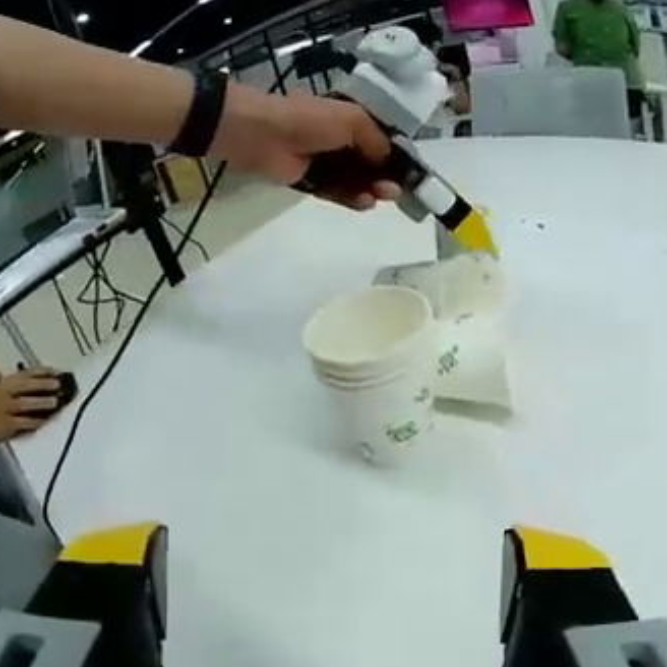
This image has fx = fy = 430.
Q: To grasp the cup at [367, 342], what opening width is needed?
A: around 6.3 centimetres
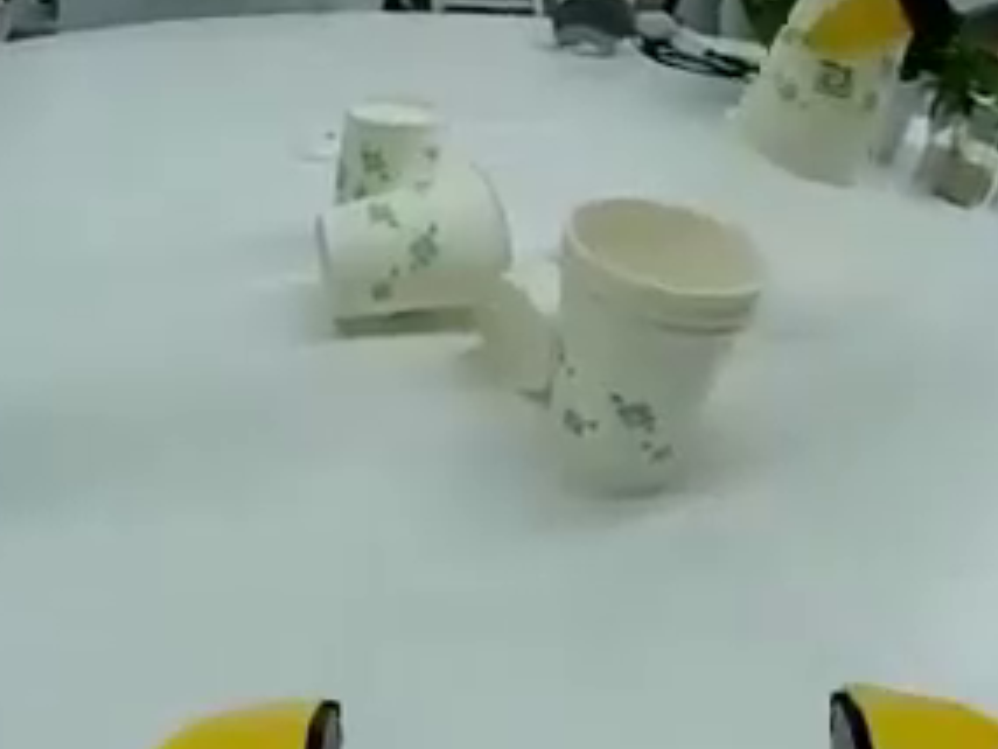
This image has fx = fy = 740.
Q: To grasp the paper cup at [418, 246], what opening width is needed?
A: around 5.8 centimetres
